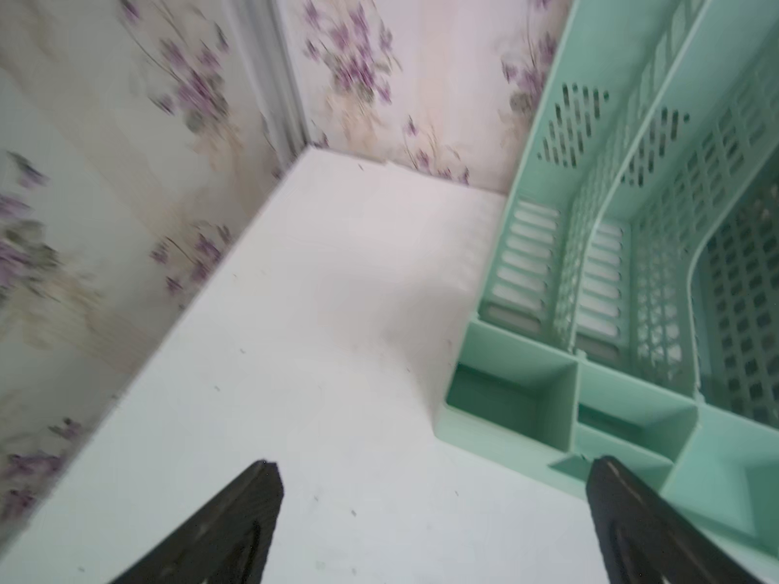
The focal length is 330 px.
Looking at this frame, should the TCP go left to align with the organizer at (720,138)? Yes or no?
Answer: No
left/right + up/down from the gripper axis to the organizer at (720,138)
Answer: Right: 9.9 in, then up: 2.7 in
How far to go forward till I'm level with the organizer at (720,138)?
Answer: 10.0 in
